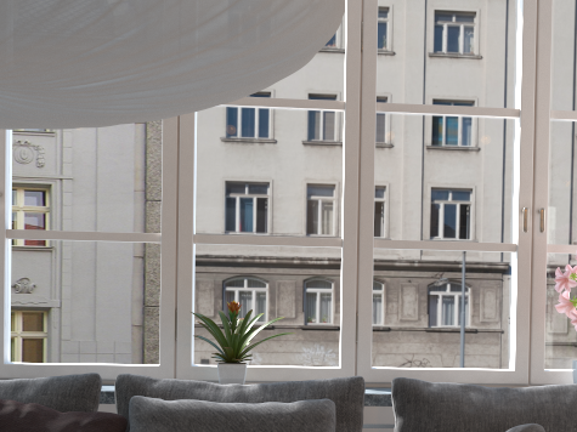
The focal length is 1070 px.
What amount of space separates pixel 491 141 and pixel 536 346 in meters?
54.0

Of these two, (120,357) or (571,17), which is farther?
(120,357)

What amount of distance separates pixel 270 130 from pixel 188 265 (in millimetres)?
56355

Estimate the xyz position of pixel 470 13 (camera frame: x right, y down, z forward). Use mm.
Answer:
(9695, -10689, 57821)

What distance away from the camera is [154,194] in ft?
197

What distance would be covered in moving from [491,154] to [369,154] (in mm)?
53863

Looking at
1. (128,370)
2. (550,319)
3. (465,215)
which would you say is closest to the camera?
(128,370)

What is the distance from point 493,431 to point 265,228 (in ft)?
185

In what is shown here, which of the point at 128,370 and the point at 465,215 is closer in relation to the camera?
the point at 128,370

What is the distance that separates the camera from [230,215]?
6039cm

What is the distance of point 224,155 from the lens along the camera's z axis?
6075 cm

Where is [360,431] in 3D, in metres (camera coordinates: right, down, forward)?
(0.23, 0.71, 3.52)

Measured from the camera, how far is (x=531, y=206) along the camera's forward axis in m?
4.19

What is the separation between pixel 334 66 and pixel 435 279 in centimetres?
1286

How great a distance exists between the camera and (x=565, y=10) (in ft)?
177

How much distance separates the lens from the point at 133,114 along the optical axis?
6.66 ft

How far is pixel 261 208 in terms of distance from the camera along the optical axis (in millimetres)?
60076

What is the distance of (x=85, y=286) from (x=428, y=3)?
24.0 metres

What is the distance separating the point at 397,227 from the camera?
5807 cm

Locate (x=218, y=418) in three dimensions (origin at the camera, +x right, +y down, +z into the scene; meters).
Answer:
(-0.22, 0.63, 3.37)

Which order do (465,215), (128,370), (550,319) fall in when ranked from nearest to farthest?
(128,370) → (550,319) → (465,215)

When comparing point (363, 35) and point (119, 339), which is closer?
point (363, 35)

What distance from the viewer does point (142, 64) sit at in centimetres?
167
